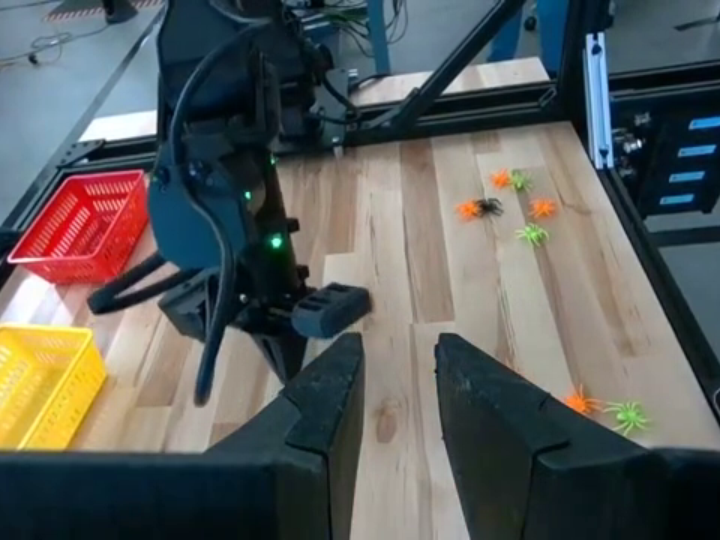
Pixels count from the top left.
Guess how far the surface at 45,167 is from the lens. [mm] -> Somewhere near 2515 mm.
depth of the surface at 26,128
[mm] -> Estimated at 2865 mm.
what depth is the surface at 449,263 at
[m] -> The surface at 449,263 sits about 0.511 m away.
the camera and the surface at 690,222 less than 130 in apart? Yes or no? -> Yes.
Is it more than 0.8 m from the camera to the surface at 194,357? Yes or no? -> No.
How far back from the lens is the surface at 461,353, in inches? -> Maybe 3.6 in.
